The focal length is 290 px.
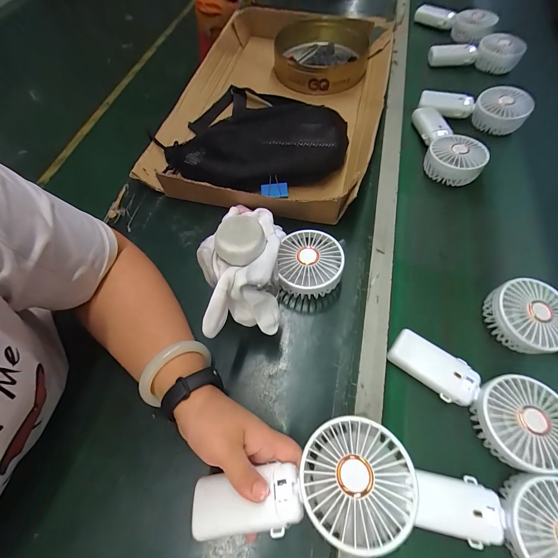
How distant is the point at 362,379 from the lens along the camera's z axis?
1.108 feet

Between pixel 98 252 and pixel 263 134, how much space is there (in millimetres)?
282

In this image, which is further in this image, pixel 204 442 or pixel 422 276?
pixel 422 276

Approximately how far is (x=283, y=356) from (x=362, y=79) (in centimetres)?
60.7

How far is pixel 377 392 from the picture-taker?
33.6cm

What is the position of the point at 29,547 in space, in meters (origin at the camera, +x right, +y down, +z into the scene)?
(-0.235, 0.252, 0.270)

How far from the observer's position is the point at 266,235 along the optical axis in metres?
0.265

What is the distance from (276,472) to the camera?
247 millimetres

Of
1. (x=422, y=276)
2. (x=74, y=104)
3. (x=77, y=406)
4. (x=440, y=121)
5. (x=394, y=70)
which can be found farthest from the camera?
(x=74, y=104)

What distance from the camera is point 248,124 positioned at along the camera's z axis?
0.433 meters

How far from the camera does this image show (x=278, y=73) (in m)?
0.599

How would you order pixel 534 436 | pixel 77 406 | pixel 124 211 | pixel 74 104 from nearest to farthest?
pixel 534 436 < pixel 77 406 < pixel 124 211 < pixel 74 104

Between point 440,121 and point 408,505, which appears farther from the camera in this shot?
point 440,121

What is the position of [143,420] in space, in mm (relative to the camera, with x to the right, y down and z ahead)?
(-150, 158, 320)

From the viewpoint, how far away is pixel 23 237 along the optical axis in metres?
0.210

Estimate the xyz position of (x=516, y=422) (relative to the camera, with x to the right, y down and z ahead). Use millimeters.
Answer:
(239, 144, 289)

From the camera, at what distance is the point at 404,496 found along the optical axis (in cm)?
20.9

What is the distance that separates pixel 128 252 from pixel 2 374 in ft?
0.550

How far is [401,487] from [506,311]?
0.247 metres

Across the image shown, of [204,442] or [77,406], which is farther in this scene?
[77,406]

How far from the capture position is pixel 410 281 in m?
0.408

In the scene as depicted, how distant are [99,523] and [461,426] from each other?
38.7 centimetres

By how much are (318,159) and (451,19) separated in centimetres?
63.6
